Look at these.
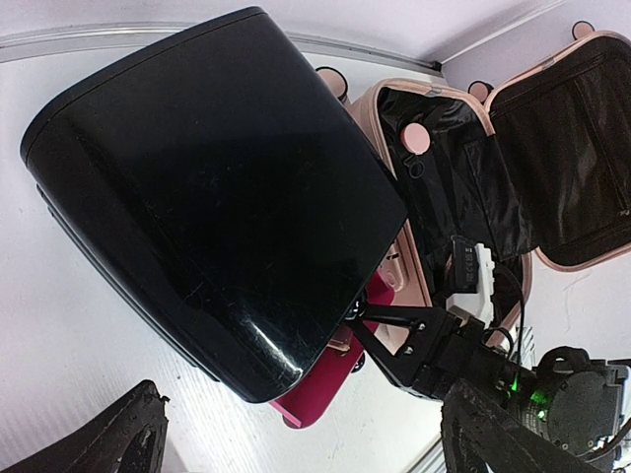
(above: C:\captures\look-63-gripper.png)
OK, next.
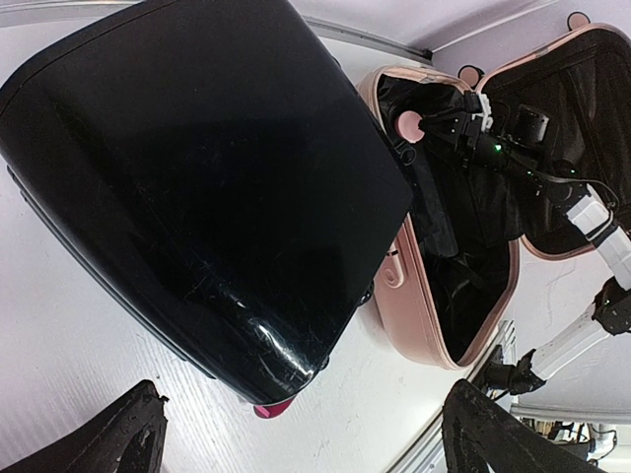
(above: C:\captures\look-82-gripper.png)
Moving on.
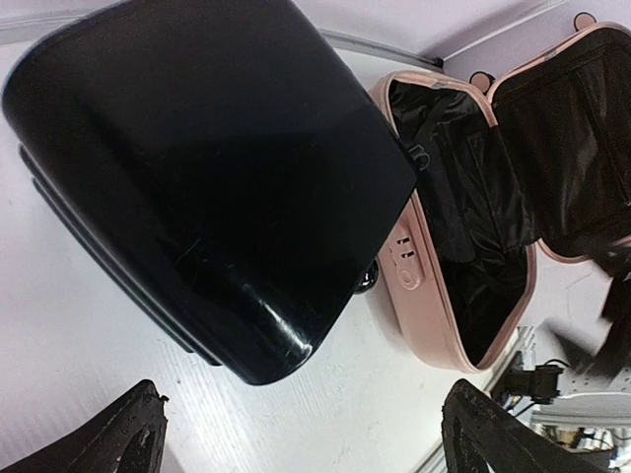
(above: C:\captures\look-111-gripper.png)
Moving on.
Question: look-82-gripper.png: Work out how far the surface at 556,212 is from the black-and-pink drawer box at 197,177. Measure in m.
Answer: That's roughly 0.688 metres.

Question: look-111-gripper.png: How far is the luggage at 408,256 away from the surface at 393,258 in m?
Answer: roughly 0.021 metres

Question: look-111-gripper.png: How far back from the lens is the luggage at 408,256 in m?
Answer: About 0.356 metres from the camera.

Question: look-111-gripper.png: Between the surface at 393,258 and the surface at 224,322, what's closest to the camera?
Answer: The surface at 224,322 is nearer.

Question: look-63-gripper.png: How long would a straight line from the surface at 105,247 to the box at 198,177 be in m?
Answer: Best guess: 0.055 metres.

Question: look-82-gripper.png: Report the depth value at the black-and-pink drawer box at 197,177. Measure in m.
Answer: Close to 0.127 metres.

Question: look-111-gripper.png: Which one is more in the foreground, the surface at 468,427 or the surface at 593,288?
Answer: Going with the surface at 468,427.

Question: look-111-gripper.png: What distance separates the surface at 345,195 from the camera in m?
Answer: Roughly 0.179 metres from the viewpoint.

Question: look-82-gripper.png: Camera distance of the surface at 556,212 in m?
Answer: About 0.550 metres.

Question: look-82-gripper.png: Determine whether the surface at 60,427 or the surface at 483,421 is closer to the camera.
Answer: Going with the surface at 483,421.

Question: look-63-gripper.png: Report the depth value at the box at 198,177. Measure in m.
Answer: Estimated at 0.154 metres.

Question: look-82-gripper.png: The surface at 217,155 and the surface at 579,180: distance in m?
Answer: roughly 0.502 metres

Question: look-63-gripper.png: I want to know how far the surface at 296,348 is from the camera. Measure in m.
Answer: Estimated at 0.169 metres.

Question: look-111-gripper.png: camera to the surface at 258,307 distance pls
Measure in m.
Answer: About 0.137 metres from the camera.

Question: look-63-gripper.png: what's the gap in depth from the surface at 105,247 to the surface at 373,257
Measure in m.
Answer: by 0.078 metres

